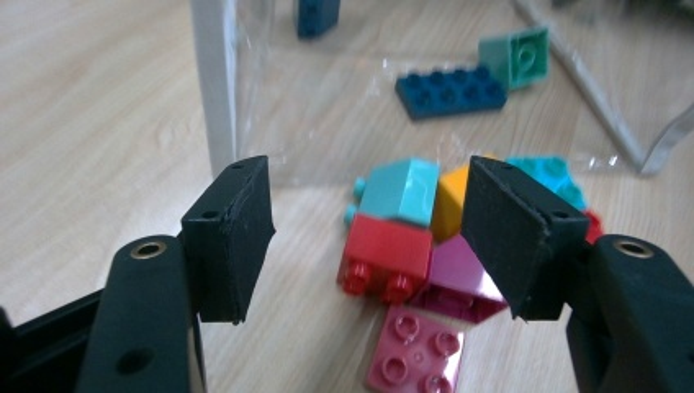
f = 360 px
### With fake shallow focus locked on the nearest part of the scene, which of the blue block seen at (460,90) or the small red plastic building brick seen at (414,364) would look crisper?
the small red plastic building brick

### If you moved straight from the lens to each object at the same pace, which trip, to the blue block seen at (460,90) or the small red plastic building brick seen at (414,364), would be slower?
the blue block

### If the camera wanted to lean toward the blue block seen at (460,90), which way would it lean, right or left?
right

